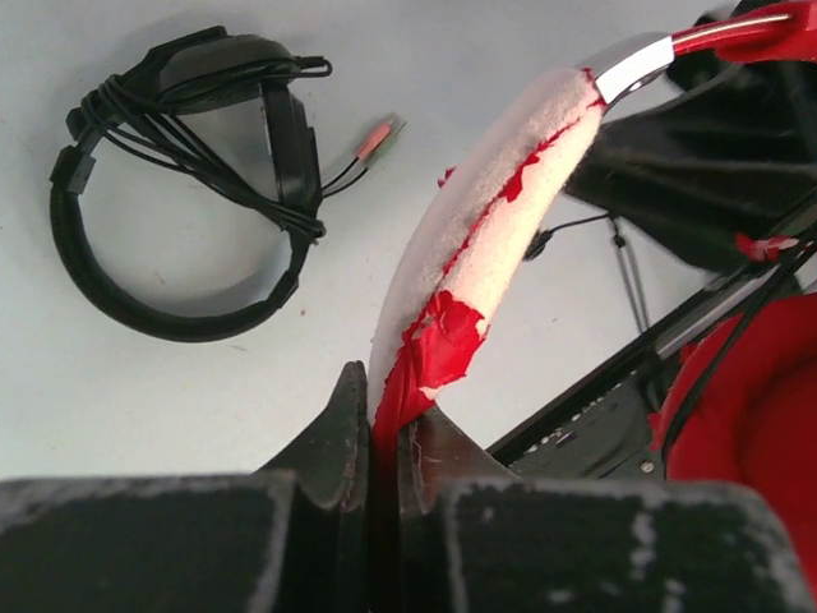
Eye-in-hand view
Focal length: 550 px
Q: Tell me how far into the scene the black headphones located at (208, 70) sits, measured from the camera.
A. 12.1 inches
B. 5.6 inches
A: A.
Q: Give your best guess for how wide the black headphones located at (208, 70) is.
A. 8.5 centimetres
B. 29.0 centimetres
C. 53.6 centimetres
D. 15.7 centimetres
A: D.
